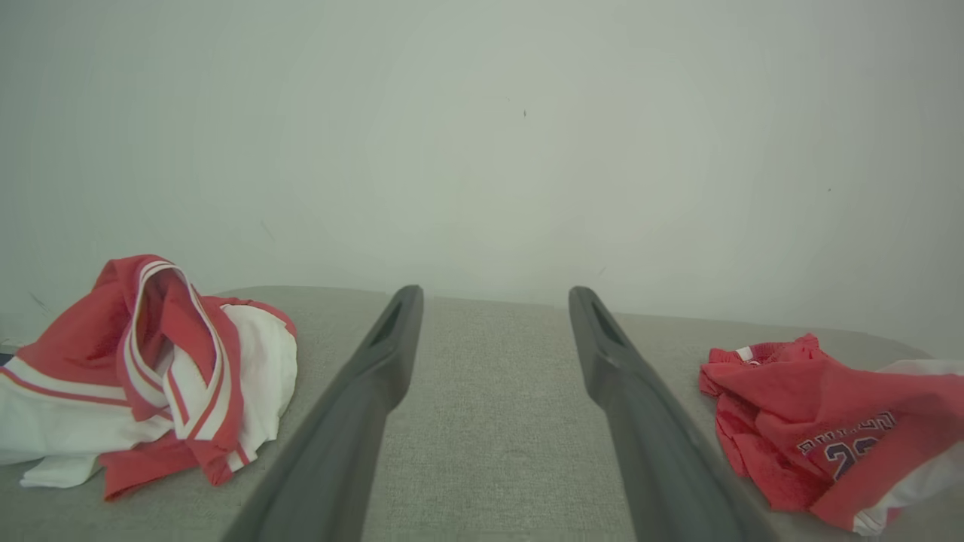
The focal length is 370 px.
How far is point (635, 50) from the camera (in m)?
0.533
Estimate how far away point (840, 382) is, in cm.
22.4
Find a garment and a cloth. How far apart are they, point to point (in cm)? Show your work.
Garment: pixel (155, 373), depth ≈ 21.3 cm
Cloth: pixel (841, 435), depth ≈ 22.1 cm
Difference across the image ≈ 43.1 cm
Depth difference = 22.1 − 21.3 = 0.8 cm
Distance = √(difference across the image² + depth difference²) = √(43.1² + 0.8²) = 43.1 cm
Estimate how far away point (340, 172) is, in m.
0.580
